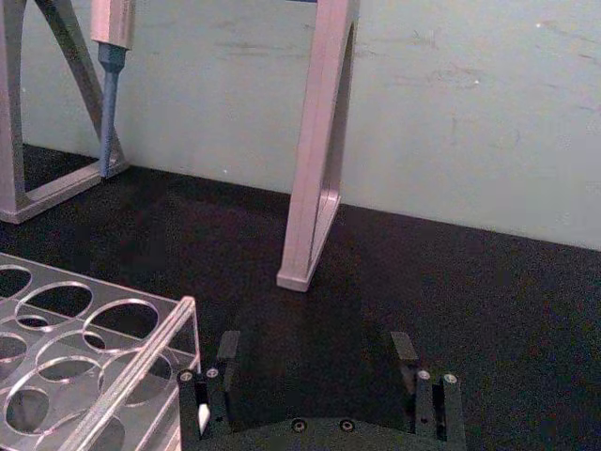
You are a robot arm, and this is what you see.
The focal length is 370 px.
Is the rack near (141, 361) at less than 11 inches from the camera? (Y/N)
Y

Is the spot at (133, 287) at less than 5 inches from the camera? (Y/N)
N

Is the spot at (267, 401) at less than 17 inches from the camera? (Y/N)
Y

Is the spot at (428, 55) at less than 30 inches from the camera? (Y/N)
Y

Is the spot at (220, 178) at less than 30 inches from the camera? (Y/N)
Y

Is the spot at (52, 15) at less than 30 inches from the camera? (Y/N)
Y

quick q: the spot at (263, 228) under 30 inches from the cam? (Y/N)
Y

